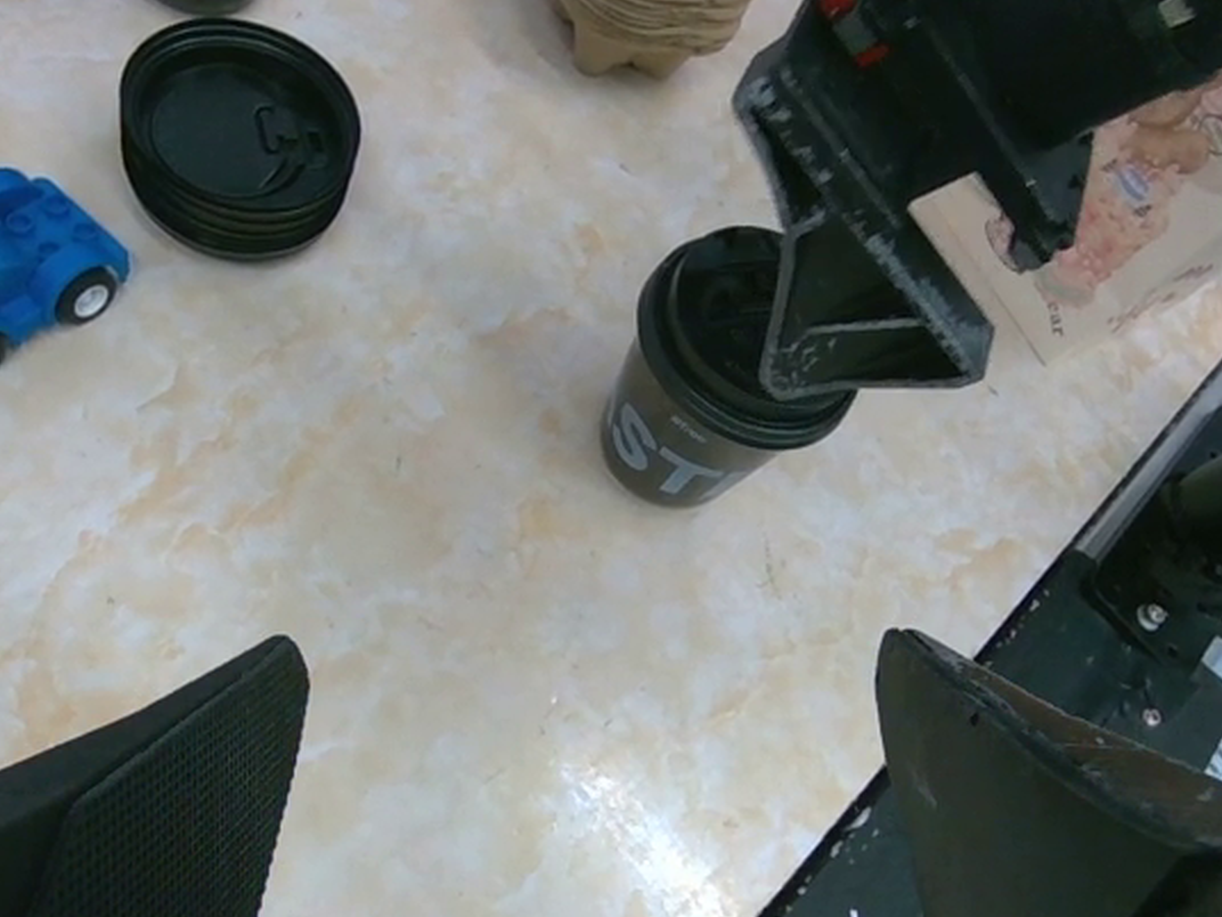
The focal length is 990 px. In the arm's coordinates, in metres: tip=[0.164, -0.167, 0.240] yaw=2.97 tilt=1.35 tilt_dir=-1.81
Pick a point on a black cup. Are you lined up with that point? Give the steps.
Black cup: at (691, 423)
Where the gripper would land, going straight down: (393, 866)
Offset right in the image: about 0.082 m
Offset up in the image: about 0.147 m
Image right, in the arm's axes = (cos(yaw), sin(yaw)) = (cos(2.97), sin(2.97)) = (-0.985, 0.171)
Image up, in the arm's axes = (-sin(yaw), cos(yaw)) = (-0.171, -0.985)
Move = offset right * image right + offset up * image up = 0.082 * (-0.985, 0.171) + 0.147 * (-0.171, -0.985) = (-0.106, -0.131) m
New position = tip + move = (0.164, -0.167) + (-0.106, -0.131) = (0.058, -0.298) m
Distance to move = sqrt((-0.106)^2 + (-0.131)^2) = 0.169 m
Lined up (within 0.02 m)? 0.169 >= 0.02, so no
